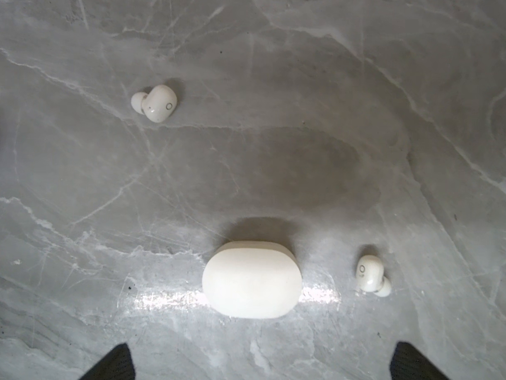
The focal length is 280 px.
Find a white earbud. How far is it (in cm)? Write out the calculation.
Location: (156, 104)
Edge pixels: (144, 113), (167, 86)
Apparent size = sqrt((167 - 144)**2 + (113 - 86)**2) = 35 px
Physical size ~ 2.0 cm
Distance = focal length * physical size / apparent size = 280 * 2.0 / 35 = 16.0 cm
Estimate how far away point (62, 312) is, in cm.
19.7
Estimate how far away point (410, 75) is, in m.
0.170
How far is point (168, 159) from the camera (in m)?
0.181
